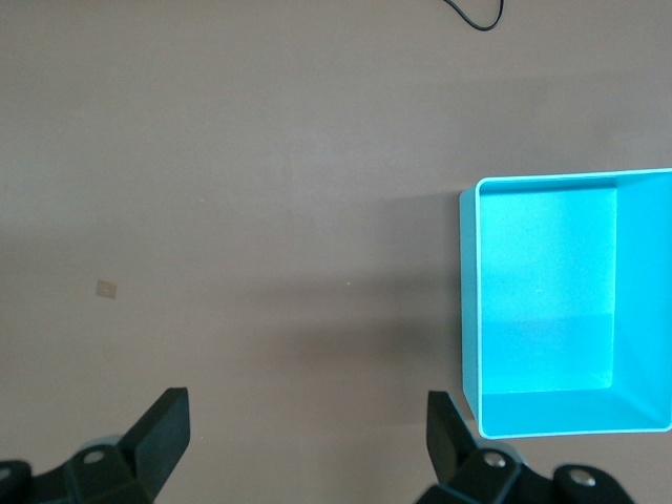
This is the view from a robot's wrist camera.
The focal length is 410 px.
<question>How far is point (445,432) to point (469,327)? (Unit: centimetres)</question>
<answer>45 centimeters</answer>
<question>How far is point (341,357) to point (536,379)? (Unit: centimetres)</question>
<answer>29 centimeters</answer>
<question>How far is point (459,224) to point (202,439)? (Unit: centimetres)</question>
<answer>50 centimeters</answer>
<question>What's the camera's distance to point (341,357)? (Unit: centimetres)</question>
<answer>59 centimeters</answer>
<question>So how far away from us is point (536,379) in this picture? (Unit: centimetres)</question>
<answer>59 centimeters</answer>
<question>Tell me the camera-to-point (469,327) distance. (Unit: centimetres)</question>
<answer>54 centimeters</answer>
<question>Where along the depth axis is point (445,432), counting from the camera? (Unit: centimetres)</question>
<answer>12 centimeters</answer>
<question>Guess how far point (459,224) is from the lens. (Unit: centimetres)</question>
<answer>57 centimeters</answer>
